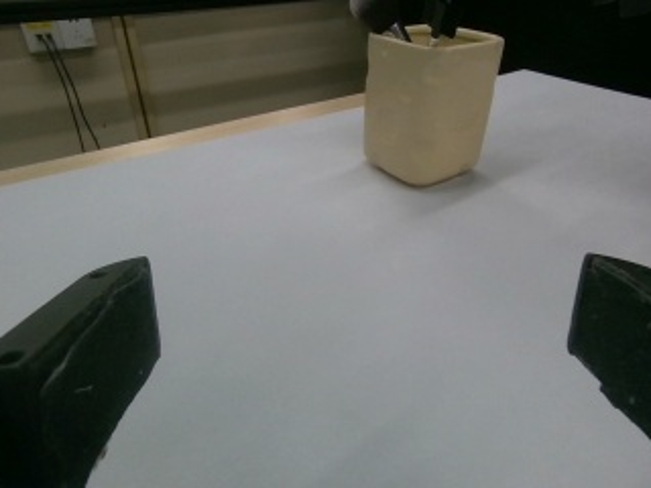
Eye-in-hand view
need width of the cream square cup at (428, 90)
(a) 199 millimeters
(b) 97 millimeters
(c) 47 millimeters
(d) 407 millimeters
Answer: b
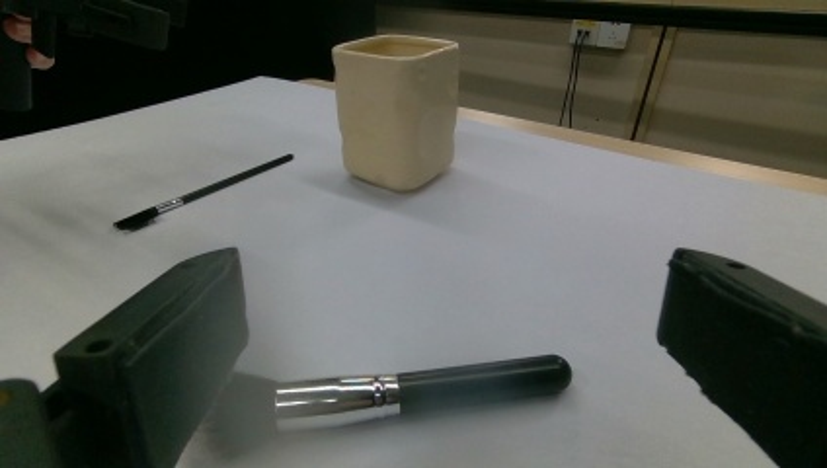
need width of the handle at (506, 381)
No need to be exact.
Answer: 15 millimeters
